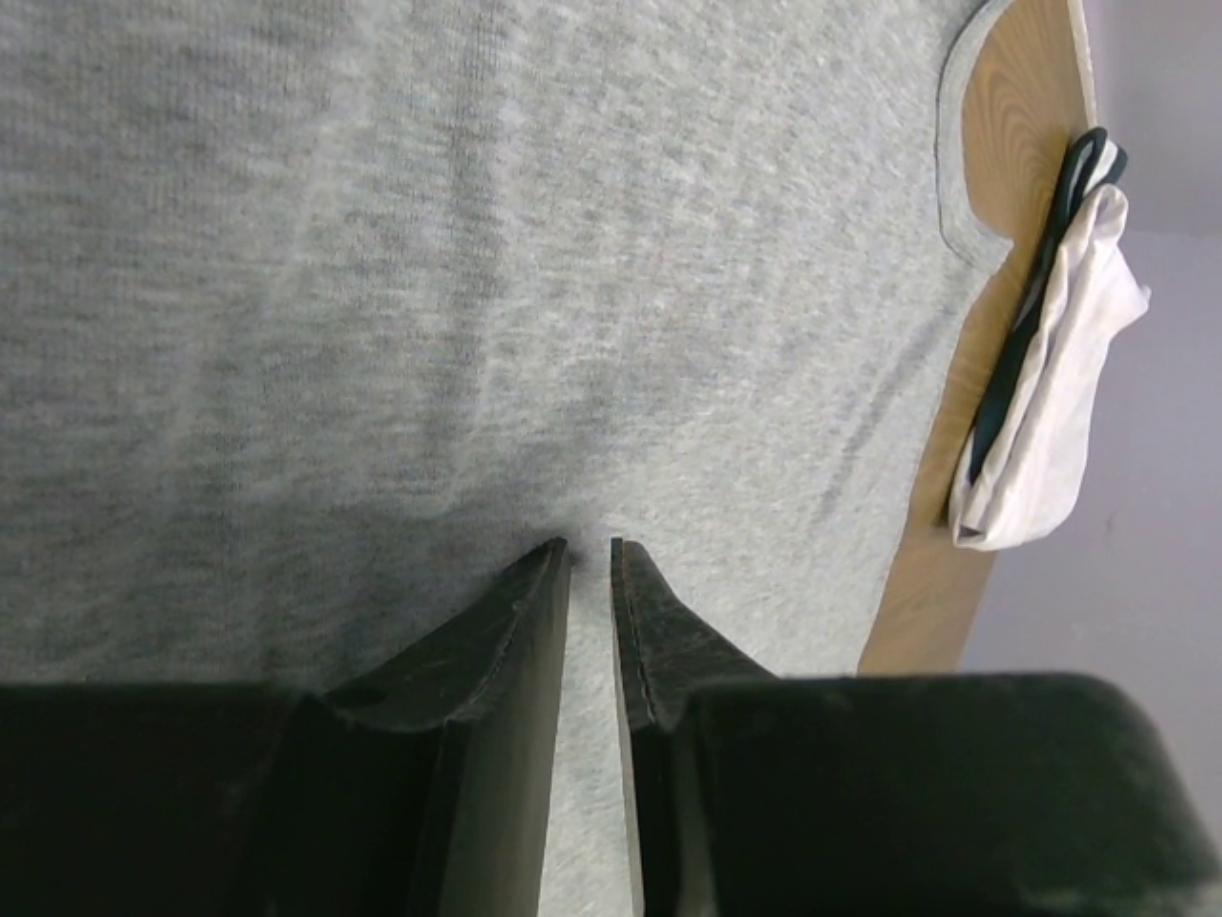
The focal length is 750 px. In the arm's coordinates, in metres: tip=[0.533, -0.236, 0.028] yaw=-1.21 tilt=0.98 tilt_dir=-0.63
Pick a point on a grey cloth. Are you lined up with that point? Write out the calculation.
Grey cloth: at (392, 295)
Where the gripper would land, going straight down: (568, 543)
Offset right in the picture ≈ -0.037 m
Offset up in the picture ≈ 0.057 m
Picture right, in the arm's axes = (cos(yaw), sin(yaw)) = (cos(-1.21), sin(-1.21)) = (0.353, -0.936)
Picture up, in the arm's axes = (-sin(yaw), cos(yaw)) = (0.936, 0.353)
Move = offset right · picture right + offset up · picture up = -0.037 · (0.353, -0.936) + 0.057 · (0.936, 0.353) = (0.040, 0.055) m
Target = tip + move = (0.533, -0.236) + (0.040, 0.055) = (0.573, -0.181) m
Length of the move = √(0.040² + 0.055²) = 0.068 m
Lined up (within 0.02 m)? 0.068 ≥ 0.02, so no
